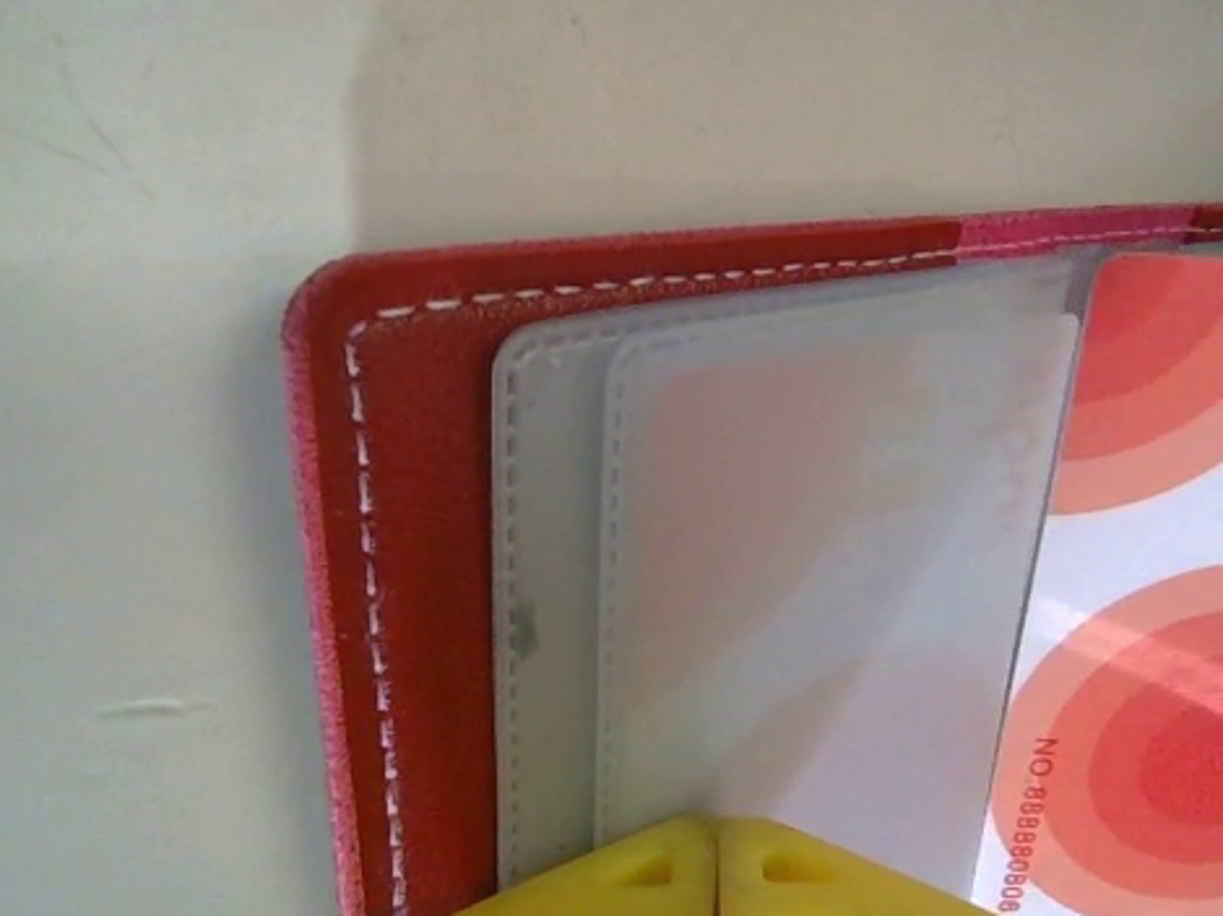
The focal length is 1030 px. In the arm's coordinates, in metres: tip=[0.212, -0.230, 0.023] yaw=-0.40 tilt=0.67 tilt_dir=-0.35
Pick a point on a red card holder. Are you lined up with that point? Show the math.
Red card holder: pixel (391, 334)
Spot straight below the gripper: (667, 824)
Offset right in the picture ≈ -0.023 m
Offset up in the picture ≈ 0.053 m
Picture right, in the arm's axes = (cos(yaw), sin(yaw)) = (cos(-0.40), sin(-0.40)) = (0.921, -0.389)
Picture up, in the arm's axes = (-sin(yaw), cos(yaw)) = (0.389, 0.921)
Move = offset right · picture right + offset up · picture up = -0.023 · (0.921, -0.389) + 0.053 · (0.389, 0.921) = (-0.001, 0.058) m
New position = tip + move = (0.212, -0.230) + (-0.001, 0.058) = (0.211, -0.172) m
Distance to move = √((-0.001)² + 0.058²) = 0.058 m
Lined up (within 0.02 m)? 0.058 ≥ 0.02, so no
